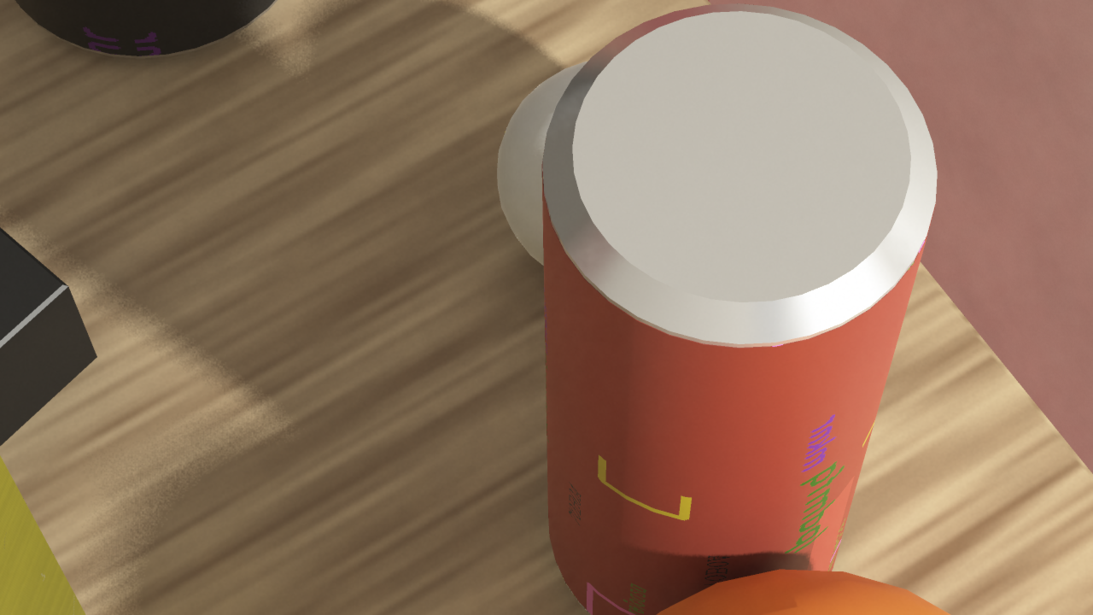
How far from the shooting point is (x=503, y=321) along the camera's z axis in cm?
45.1

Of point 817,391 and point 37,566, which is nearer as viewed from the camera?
point 817,391

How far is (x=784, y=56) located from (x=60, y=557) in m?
0.18

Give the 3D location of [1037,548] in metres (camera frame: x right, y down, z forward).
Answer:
(0.090, 0.044, 0.429)

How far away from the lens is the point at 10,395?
429mm

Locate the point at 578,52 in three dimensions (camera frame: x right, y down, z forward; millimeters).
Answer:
(7, -52, 478)

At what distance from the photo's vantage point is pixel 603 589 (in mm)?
402

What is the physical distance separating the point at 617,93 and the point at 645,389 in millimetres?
41

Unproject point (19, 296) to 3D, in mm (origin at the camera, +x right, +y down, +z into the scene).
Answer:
(-94, -2, 419)

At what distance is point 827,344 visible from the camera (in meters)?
0.31

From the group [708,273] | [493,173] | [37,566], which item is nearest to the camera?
[708,273]

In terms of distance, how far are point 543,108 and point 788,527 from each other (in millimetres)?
101

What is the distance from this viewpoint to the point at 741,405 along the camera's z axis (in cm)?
32.0

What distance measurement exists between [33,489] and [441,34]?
0.12 metres

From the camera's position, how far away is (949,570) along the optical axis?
0.43 meters

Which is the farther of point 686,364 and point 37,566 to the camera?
point 37,566

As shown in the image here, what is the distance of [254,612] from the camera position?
1.392ft

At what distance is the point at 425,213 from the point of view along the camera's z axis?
1.514 feet

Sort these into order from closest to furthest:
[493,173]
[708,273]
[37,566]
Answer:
[708,273]
[37,566]
[493,173]

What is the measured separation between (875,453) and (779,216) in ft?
0.46

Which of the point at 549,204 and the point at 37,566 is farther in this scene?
the point at 37,566

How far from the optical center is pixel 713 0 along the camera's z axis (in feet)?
3.79

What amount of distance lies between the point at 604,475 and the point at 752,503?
23 mm
